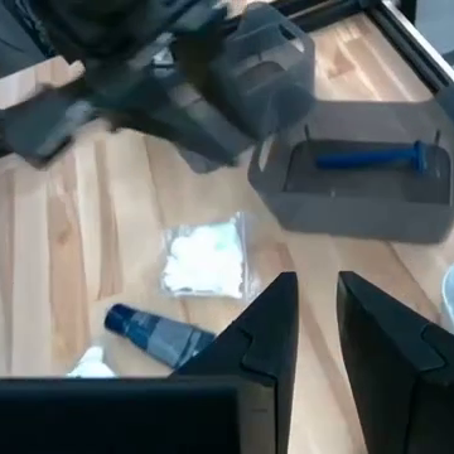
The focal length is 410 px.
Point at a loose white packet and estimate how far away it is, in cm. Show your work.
Location: (203, 256)
Opposite edges: (165, 258), (245, 255)
Size in pixels = sqrt((245 - 165)^2 + (258 - 255)^2) = 80 px
Actual size: about 8.2 cm
Distance = focal length * actual size / size in pixels = 410 * 8.2 / 80 = 42.0 cm
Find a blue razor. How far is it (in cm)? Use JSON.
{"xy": [370, 159], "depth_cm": 44.1}
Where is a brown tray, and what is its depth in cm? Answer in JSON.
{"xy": [370, 216], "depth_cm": 36.3}
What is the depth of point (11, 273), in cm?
47.4
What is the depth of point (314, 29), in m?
0.587
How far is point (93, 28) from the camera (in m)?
0.210
